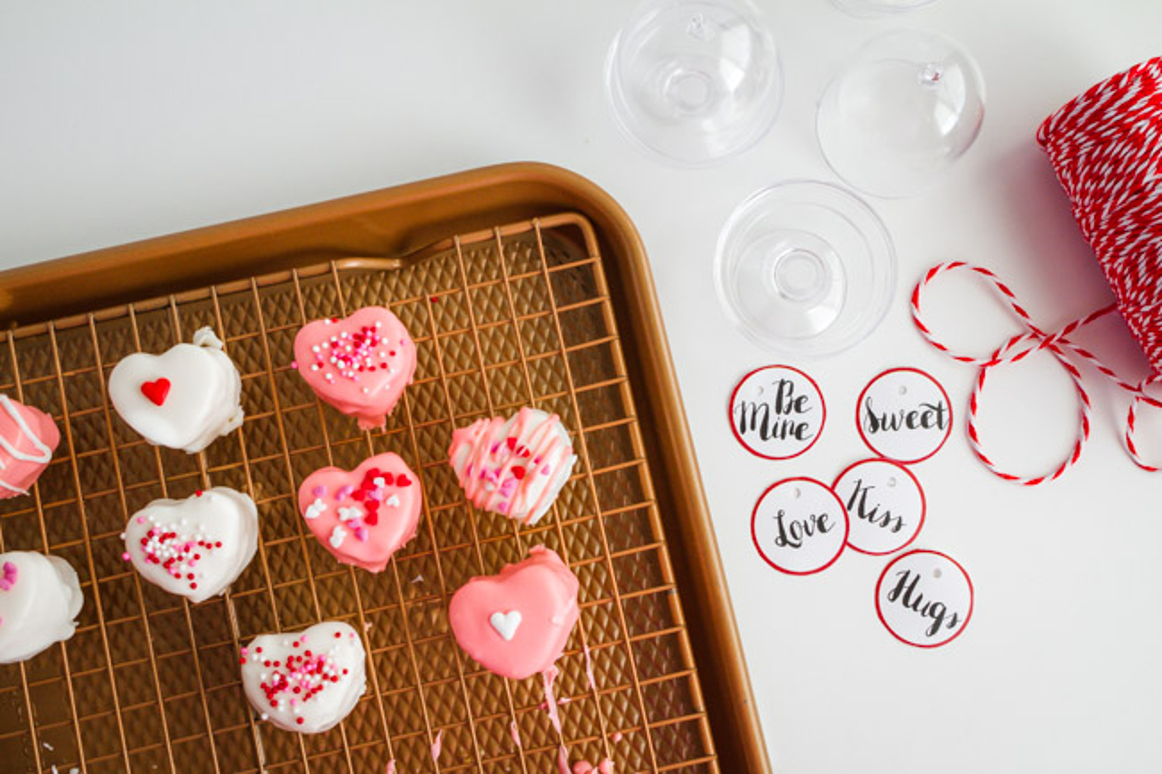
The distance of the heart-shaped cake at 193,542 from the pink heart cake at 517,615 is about 0.092 metres.
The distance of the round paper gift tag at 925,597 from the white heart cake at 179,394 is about 0.231 metres.
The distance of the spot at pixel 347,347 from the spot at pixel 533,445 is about 0.059 metres.
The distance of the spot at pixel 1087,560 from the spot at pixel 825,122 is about 0.160 metres.
